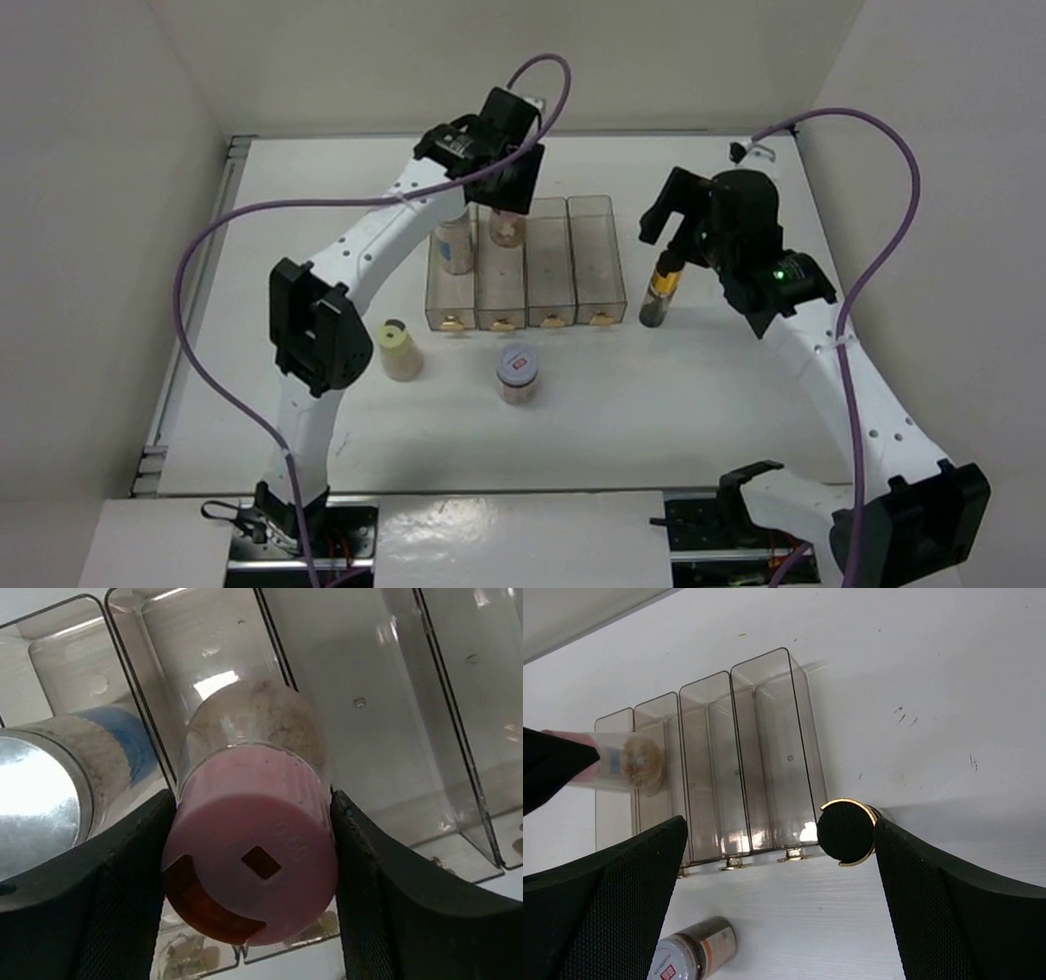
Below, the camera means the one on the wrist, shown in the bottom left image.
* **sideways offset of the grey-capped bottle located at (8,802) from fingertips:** left by 9.1 cm
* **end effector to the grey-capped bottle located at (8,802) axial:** 1.3 cm
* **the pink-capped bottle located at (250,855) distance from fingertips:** 2.9 cm
